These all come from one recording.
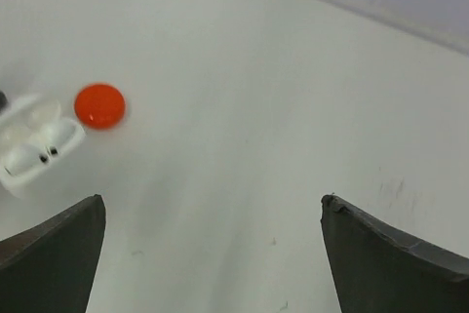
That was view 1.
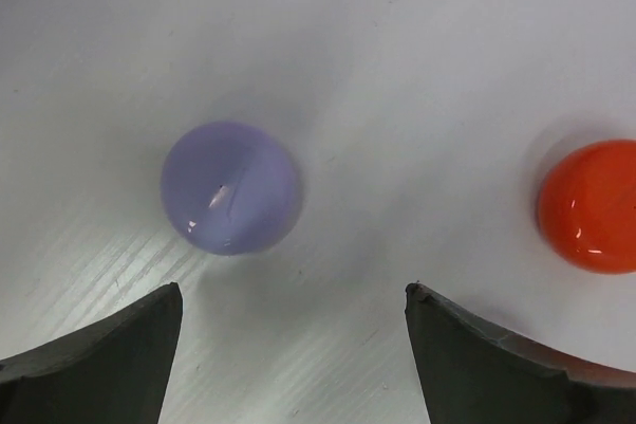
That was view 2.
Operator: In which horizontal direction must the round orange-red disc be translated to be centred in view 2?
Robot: Left.
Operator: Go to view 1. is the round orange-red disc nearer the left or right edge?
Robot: Left.
